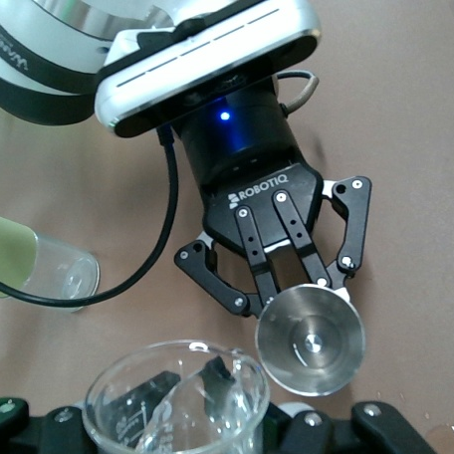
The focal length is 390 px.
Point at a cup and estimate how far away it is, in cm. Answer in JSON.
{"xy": [176, 408], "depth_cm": 13.1}
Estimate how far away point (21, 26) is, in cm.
24.1
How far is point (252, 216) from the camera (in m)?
0.231
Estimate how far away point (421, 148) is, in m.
0.310
